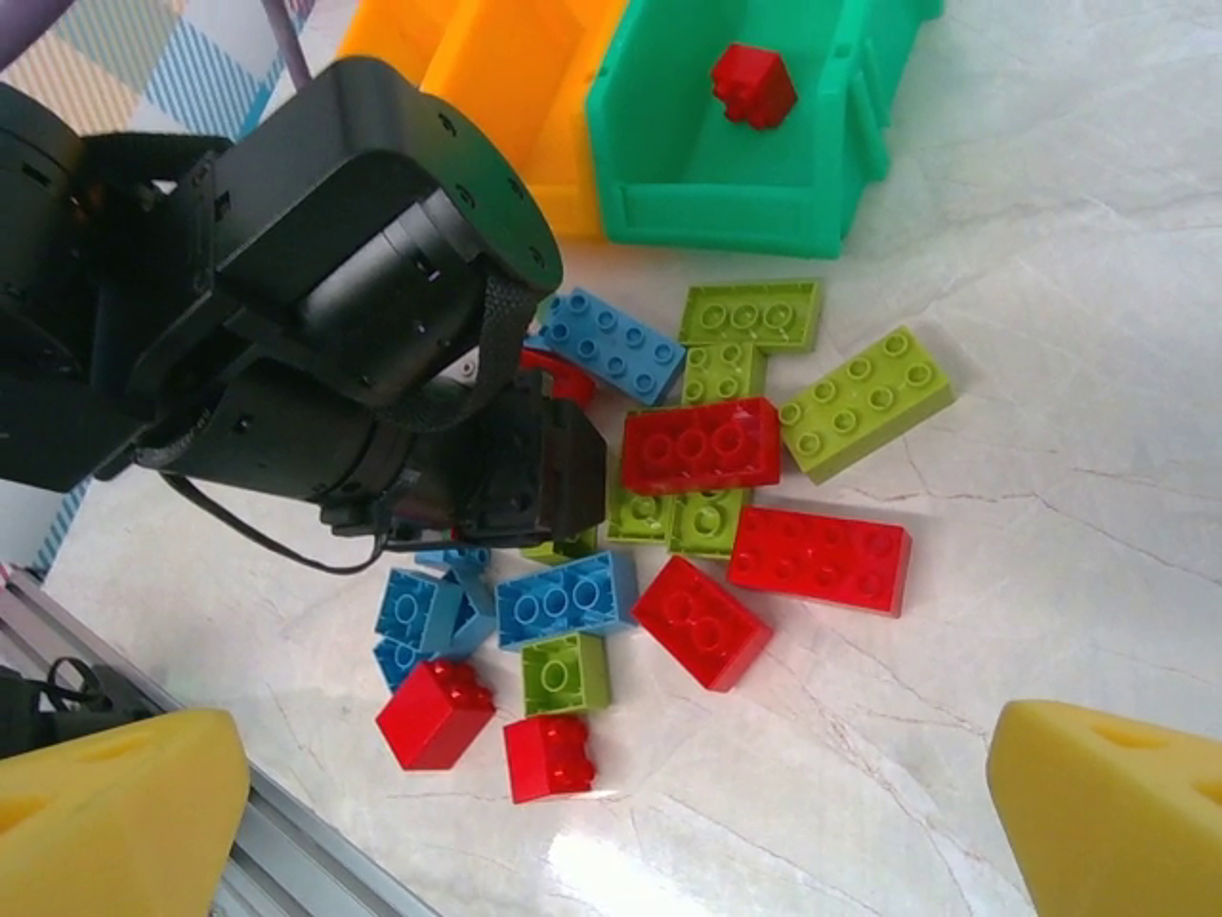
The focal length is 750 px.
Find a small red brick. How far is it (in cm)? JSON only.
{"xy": [753, 81], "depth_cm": 35.5}
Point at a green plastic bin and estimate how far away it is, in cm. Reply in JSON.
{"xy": [764, 191], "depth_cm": 31.8}
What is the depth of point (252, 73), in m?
0.760
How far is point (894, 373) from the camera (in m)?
0.292
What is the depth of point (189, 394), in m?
0.183
